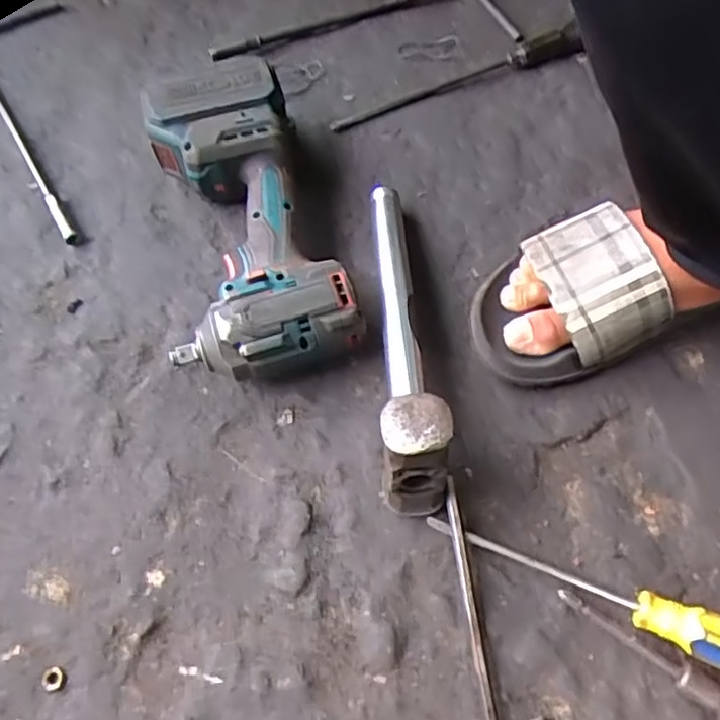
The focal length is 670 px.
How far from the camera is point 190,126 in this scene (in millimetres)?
516

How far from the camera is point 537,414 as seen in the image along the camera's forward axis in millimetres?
493

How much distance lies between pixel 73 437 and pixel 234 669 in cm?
20.2

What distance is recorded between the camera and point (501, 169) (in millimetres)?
600

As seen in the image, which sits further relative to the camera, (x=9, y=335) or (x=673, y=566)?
(x=9, y=335)

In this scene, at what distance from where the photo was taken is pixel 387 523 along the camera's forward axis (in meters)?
0.461

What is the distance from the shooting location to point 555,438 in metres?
0.492

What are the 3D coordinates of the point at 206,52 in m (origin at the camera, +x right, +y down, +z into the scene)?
(-0.147, -0.295, 0.641)

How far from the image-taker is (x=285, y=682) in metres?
0.421

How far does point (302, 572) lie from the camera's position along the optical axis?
0.447m

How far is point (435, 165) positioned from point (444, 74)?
130 mm

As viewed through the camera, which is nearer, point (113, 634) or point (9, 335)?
point (113, 634)

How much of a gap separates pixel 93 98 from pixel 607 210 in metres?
0.474

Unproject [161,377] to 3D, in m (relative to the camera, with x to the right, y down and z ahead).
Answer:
(-0.153, 0.014, 0.515)

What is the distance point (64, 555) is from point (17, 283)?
0.231 meters

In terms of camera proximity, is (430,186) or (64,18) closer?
(430,186)

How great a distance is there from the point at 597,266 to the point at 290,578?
304 mm

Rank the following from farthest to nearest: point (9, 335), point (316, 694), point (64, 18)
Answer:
point (64, 18), point (9, 335), point (316, 694)

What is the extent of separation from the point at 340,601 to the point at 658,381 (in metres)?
0.288

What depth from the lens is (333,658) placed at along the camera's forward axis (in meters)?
0.429

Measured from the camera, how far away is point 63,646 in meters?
0.431

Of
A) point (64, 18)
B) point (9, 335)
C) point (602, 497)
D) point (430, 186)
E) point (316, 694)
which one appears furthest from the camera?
point (64, 18)

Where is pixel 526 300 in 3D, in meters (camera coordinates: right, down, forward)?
(0.125, -0.045, 0.504)
